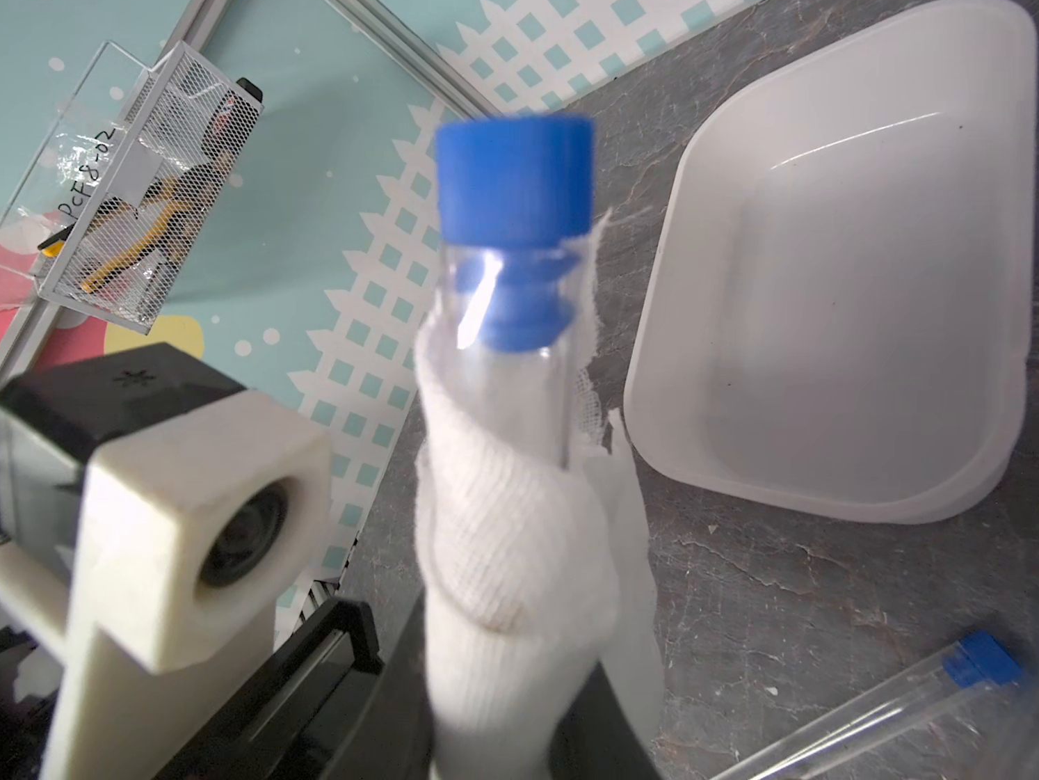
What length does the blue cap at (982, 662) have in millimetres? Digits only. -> 21
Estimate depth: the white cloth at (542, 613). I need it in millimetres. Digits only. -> 61
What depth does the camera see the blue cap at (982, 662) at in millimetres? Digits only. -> 179
